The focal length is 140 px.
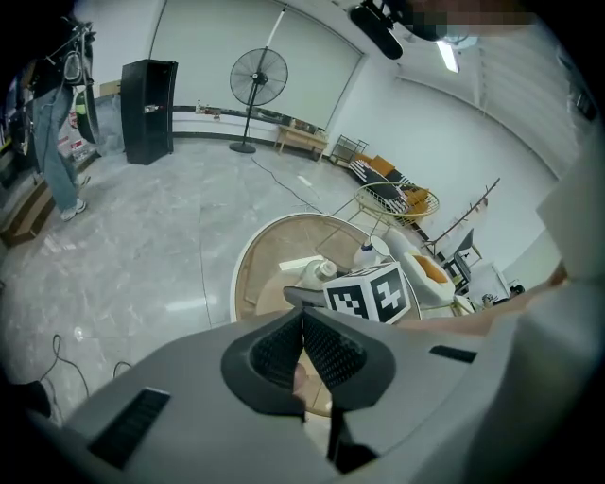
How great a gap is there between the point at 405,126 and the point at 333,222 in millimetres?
3580

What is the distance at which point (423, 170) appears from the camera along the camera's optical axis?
2197 millimetres

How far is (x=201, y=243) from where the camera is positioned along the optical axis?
76.1 centimetres

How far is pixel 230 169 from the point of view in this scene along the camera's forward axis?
141.4cm

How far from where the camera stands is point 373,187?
8.365ft

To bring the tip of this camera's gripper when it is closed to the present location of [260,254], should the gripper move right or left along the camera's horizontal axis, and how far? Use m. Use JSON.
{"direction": "left", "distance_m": 0.120}

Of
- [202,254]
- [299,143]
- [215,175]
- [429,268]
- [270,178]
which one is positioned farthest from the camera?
[299,143]

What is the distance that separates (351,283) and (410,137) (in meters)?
3.751

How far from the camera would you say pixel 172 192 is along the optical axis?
0.907m

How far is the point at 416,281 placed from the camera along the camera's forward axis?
2.825ft

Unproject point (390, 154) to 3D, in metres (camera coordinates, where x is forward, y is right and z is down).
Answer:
(2.644, 2.018, -1.946)

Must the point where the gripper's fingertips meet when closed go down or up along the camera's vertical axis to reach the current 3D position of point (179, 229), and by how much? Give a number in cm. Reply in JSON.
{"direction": "up", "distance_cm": 12.6}

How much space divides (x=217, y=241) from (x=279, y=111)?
2.813 meters

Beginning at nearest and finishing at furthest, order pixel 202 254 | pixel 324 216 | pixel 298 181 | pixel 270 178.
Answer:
pixel 324 216 < pixel 202 254 < pixel 270 178 < pixel 298 181

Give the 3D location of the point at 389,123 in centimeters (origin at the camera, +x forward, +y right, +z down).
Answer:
(242.6, 202.8, -269.4)

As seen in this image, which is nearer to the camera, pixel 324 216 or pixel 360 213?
pixel 324 216

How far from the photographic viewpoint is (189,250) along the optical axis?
0.702 m

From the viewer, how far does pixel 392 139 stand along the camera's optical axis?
250.3 centimetres

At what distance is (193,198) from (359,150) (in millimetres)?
3850

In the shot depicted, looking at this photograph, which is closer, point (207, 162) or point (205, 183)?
point (205, 183)

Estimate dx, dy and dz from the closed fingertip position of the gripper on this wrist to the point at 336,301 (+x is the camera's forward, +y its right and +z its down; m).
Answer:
(0.069, 0.038, 0.027)

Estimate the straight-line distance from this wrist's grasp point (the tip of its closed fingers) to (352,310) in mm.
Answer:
81

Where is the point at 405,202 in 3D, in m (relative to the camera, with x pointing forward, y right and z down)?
(2.124, 1.791, -0.655)

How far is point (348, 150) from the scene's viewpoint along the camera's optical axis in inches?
127.47

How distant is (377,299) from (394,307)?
0.114 ft

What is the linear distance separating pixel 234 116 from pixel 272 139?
812 mm

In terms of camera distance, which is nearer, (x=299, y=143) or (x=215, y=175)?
(x=215, y=175)
